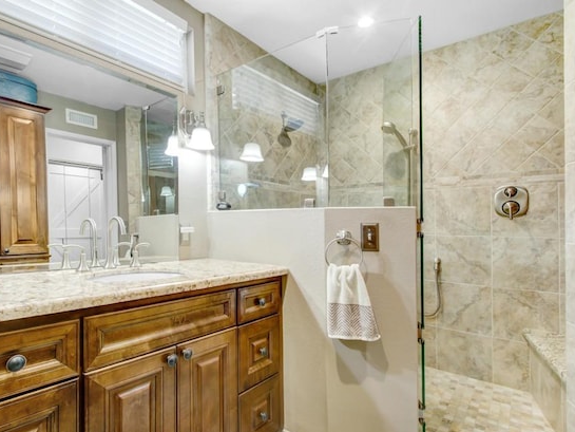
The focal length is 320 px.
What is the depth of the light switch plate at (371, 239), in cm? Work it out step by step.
Opposite edges: (370, 223), (370, 251)
Physical span ≈ 12.9 cm
Apparent span = 251 − 223 = 28 px
Distance = focal length × physical span ÷ apparent span = 320 × 12.9 ÷ 28 = 147.4 cm
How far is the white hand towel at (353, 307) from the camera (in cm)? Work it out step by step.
Opposite edges: (353, 263), (353, 340)
Physical span ≈ 33.5 cm
Apparent span = 340 − 263 = 77 px
Distance = focal length × physical span ÷ apparent span = 320 × 33.5 ÷ 77 = 139.2 cm
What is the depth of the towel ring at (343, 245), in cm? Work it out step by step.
Opposite edges: (324, 254), (363, 254)
Physical span ≈ 17.8 cm
Apparent span = 363 − 324 = 39 px
Distance = focal length × physical span ÷ apparent span = 320 × 17.8 ÷ 39 = 146.1 cm
